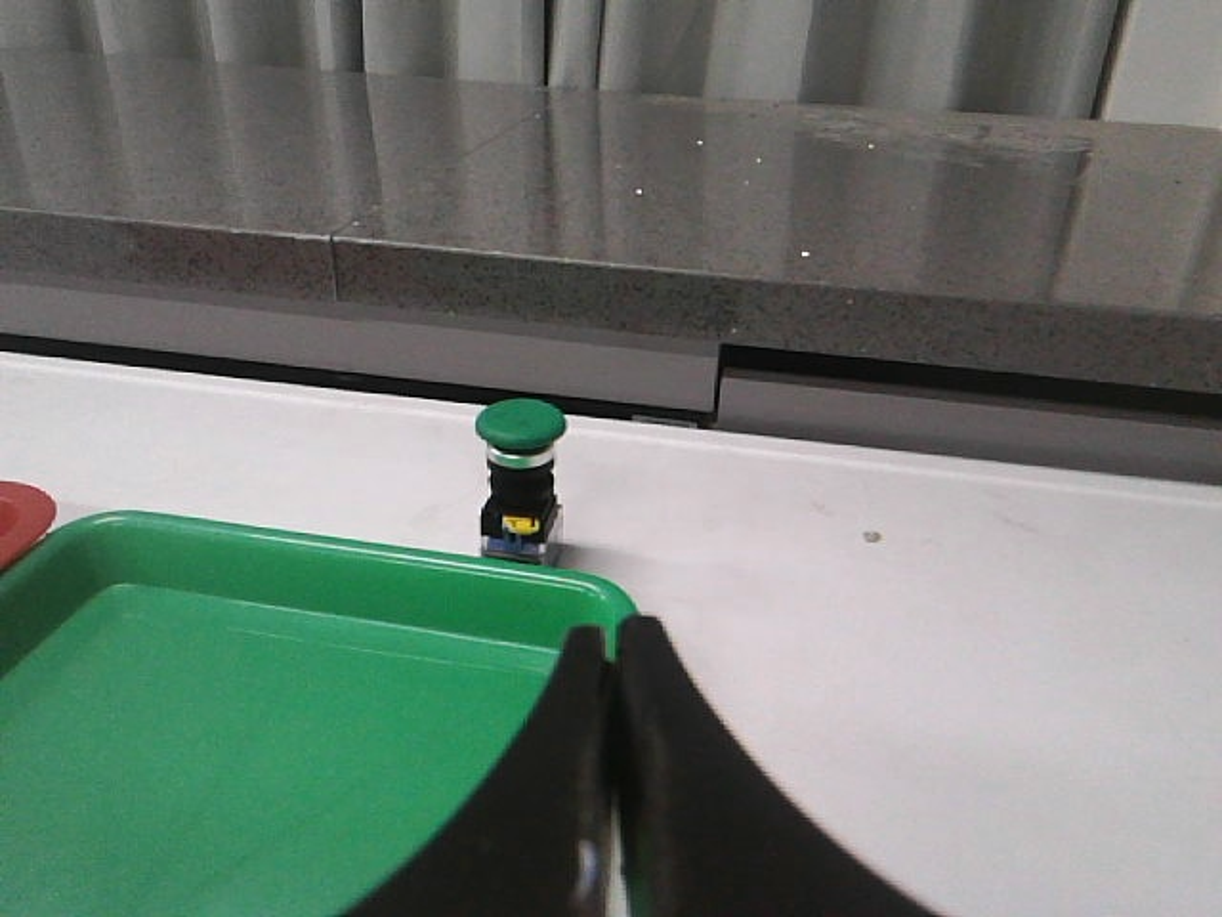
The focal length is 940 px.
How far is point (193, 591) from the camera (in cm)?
40.4
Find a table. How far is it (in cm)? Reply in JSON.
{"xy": [955, 633], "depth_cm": 40.1}
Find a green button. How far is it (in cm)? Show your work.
Location: (520, 480)
Endpoints: (521, 400), (521, 560)
Size in the image = 560 - 400 = 160 px
Physical size ~ 6.9 cm
Depth = focal length * physical size / size in the image = 940 * 6.9 / 160 = 40.5 cm
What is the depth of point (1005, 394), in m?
0.523
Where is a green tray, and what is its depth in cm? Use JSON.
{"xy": [251, 709], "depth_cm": 34.6}
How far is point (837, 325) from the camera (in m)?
0.500
